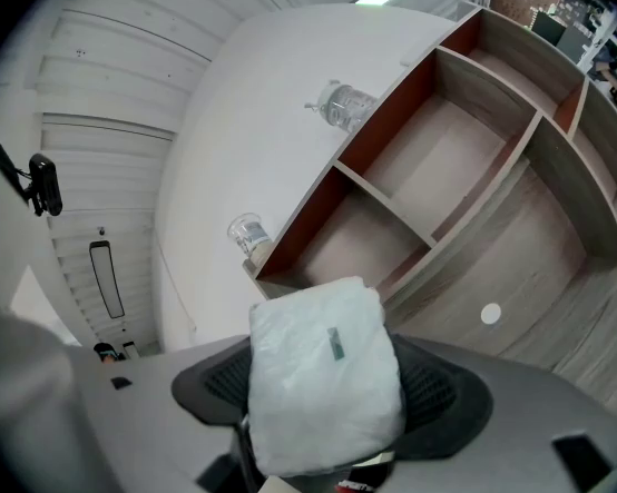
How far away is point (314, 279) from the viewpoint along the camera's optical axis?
0.457 metres

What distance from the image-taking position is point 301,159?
454mm

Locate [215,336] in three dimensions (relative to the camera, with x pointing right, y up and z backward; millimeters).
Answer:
(-552, -517, -850)

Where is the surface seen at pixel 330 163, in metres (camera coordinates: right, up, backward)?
(0.035, 0.140, -0.267)

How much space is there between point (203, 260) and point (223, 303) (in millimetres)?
254

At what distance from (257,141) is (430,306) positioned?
0.718 metres

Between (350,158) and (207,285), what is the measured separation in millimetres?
887

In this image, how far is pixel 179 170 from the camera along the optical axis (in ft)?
3.238

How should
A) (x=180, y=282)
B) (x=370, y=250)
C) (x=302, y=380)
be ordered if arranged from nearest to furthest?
(x=302, y=380)
(x=370, y=250)
(x=180, y=282)

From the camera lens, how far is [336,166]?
0.260 m

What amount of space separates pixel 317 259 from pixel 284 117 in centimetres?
47.0

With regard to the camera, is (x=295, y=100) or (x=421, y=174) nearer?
(x=421, y=174)

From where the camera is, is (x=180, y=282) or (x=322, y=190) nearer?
(x=322, y=190)

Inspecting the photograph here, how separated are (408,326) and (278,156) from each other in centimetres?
59.4

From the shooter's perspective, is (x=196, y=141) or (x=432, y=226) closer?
(x=432, y=226)

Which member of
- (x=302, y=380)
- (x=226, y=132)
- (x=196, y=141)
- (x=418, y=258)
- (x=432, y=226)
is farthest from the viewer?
(x=196, y=141)

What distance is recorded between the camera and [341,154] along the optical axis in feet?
0.837

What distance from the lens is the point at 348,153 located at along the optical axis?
0.865 feet

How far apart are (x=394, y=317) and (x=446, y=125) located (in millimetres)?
452

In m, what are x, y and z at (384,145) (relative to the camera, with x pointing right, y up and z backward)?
(0.164, 0.226, -0.321)

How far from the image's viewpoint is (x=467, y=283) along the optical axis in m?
0.257

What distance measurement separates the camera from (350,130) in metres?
0.298

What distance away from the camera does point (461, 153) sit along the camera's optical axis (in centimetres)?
24.6
